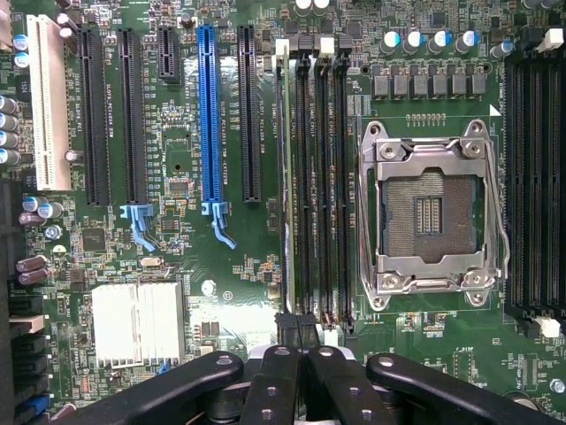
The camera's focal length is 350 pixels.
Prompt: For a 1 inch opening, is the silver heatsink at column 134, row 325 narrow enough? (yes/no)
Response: No

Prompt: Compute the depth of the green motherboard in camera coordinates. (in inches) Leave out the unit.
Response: 7.1

